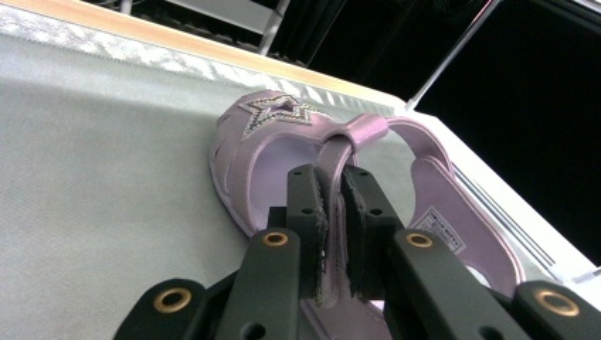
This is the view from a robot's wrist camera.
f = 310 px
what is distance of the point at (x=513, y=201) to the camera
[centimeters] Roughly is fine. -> 38 cm
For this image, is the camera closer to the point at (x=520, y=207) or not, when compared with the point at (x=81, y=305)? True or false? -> false
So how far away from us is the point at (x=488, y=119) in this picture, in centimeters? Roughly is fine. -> 108 cm
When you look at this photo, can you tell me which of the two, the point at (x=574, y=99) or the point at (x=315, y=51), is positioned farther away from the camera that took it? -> the point at (x=315, y=51)
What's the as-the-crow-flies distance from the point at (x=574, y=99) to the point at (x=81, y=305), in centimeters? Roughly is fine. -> 122 cm
